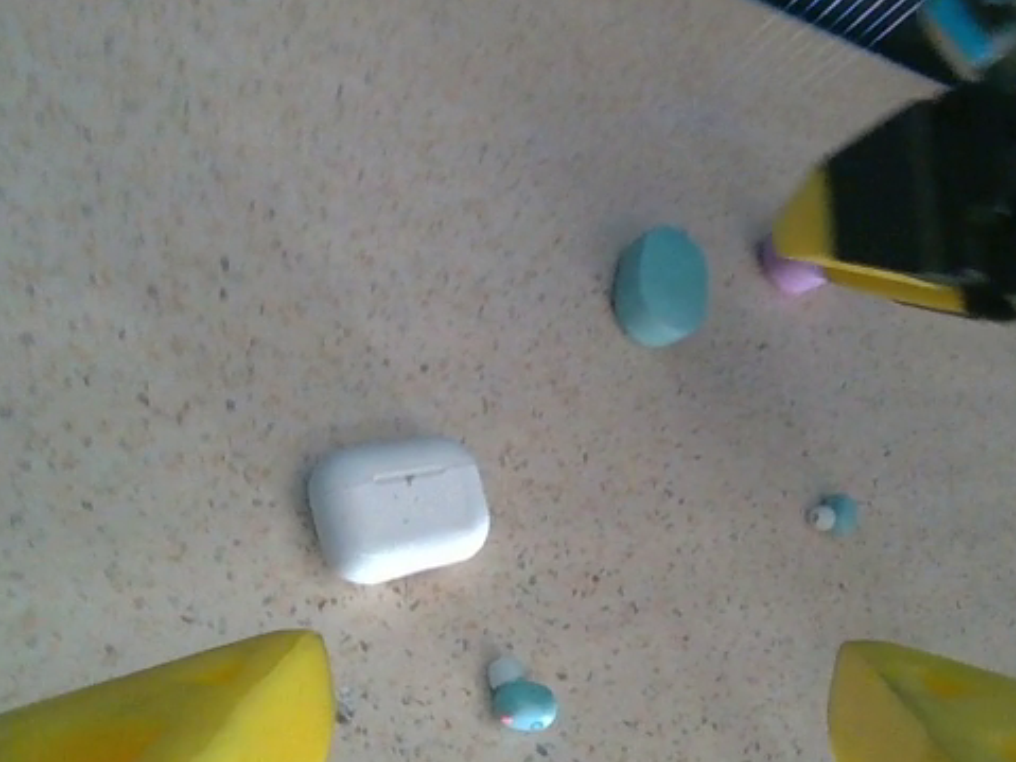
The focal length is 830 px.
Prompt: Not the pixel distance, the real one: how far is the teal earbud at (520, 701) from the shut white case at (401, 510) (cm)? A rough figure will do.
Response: Roughly 7 cm.

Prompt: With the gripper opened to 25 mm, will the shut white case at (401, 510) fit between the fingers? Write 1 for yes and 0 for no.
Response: 0

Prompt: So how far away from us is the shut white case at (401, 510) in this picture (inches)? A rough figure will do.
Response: Roughly 10 in.

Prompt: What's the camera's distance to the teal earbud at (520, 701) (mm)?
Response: Roughly 272 mm.

